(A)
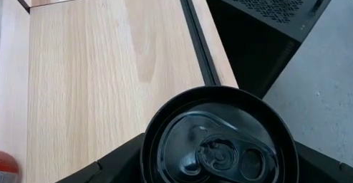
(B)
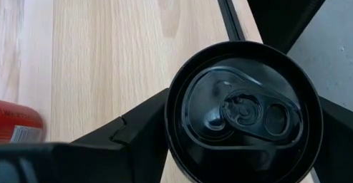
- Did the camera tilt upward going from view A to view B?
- no
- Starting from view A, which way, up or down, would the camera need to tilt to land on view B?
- down
